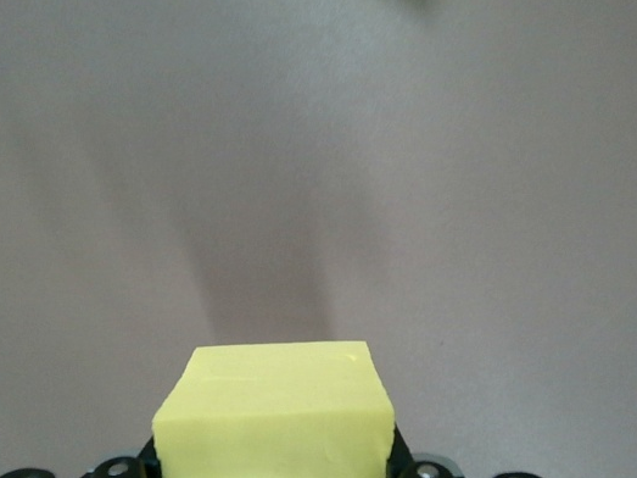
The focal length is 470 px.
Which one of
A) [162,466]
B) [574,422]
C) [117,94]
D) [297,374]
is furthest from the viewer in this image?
[117,94]

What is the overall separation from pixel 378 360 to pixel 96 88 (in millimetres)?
224

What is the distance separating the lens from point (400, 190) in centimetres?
25.6

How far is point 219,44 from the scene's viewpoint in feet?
0.88

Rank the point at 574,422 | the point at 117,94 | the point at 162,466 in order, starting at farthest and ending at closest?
the point at 117,94, the point at 574,422, the point at 162,466

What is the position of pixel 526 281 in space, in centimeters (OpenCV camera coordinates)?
(11.0, 2.2, 24.9)

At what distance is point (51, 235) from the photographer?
10.95 inches

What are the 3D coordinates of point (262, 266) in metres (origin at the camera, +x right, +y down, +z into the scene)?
(-0.031, 0.016, 0.264)

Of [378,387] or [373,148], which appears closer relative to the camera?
[378,387]

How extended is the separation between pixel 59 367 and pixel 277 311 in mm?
139

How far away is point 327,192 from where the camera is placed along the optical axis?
260 millimetres

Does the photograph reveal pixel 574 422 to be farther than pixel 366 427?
Yes

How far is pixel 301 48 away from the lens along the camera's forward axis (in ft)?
0.86

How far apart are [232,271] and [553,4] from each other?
8.64 inches

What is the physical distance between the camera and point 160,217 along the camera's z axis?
0.888 ft

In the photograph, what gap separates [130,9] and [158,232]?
12.8cm

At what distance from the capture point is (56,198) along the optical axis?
0.912 feet

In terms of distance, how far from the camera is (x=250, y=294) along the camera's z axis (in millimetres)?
265

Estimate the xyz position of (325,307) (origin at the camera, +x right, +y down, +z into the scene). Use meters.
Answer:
(0.004, 0.038, 0.260)

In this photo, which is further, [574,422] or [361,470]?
[574,422]

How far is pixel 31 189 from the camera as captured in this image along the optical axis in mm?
280

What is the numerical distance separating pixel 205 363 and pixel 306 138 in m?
0.15

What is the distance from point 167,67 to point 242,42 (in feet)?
0.15
